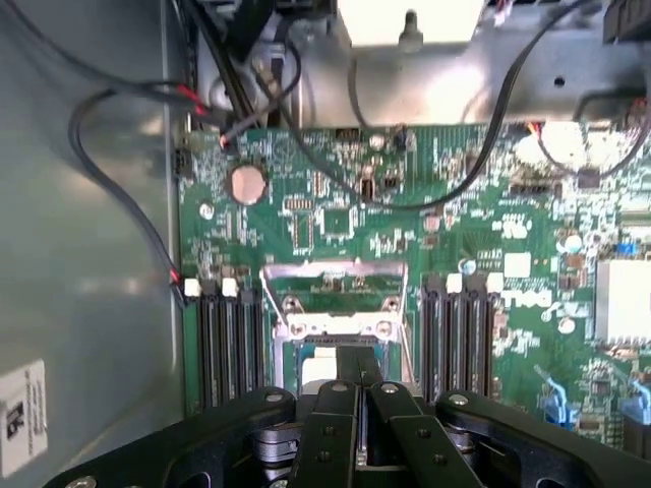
Could you tell me how far apart the spot at (x=480, y=141) and the socket at (x=336, y=326) really are? Use m. 0.12 metres
Could you estimate how far the socket at (x=336, y=326) is from the camera? Use m. 0.22 metres
Looking at this photo, what's the depth of the spot at (x=534, y=391)? Use m. 0.22 metres
Length of the straight line joining the spot at (x=464, y=171) and the spot at (x=534, y=391)? Use m. 0.13 metres
How far is the spot at (x=353, y=70) from the spot at (x=512, y=344)? Use m. 0.18 metres
